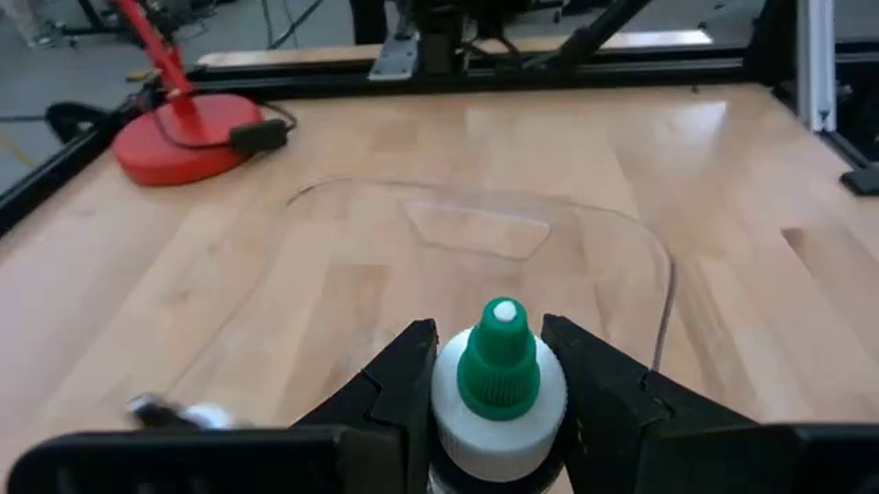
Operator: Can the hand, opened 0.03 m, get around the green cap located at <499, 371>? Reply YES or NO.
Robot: YES
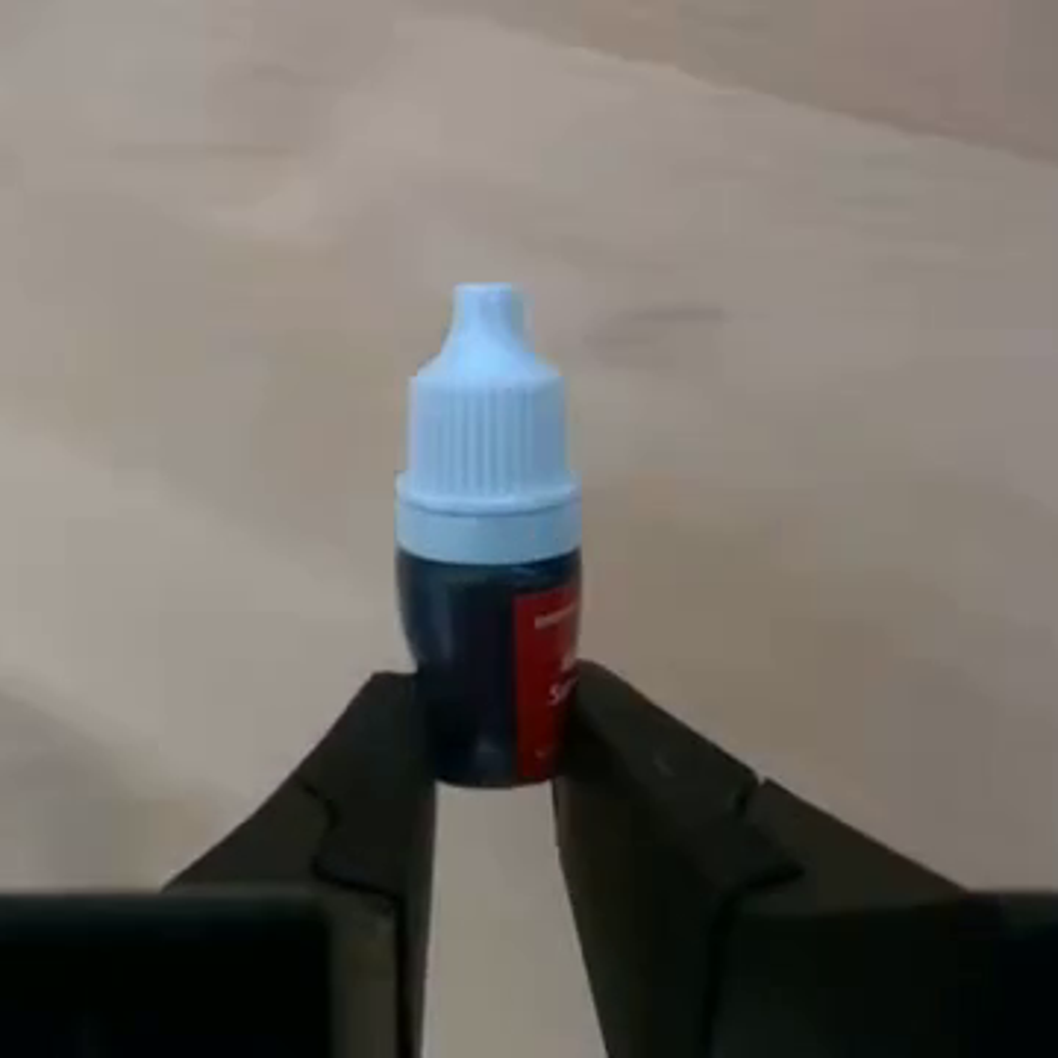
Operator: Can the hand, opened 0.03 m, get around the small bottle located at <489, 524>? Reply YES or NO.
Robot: YES
